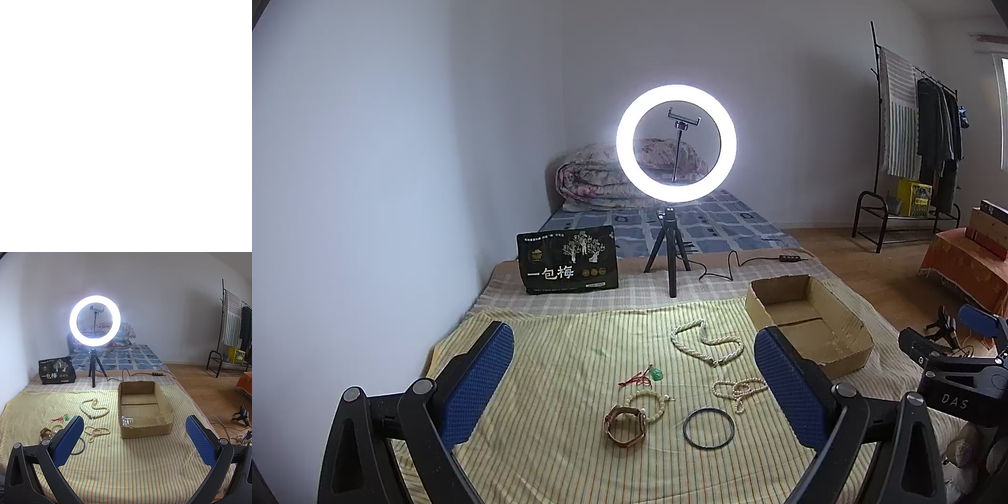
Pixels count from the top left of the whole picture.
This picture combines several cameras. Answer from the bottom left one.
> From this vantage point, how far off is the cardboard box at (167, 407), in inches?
Approximately 16.1 in
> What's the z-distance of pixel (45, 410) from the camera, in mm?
Approximately 432 mm
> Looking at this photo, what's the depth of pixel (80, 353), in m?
Approximately 1.334 m
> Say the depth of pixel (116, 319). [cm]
Approximately 52.9 cm
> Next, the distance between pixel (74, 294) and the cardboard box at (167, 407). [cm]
Approximately 165.7 cm
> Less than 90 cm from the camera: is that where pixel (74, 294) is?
No
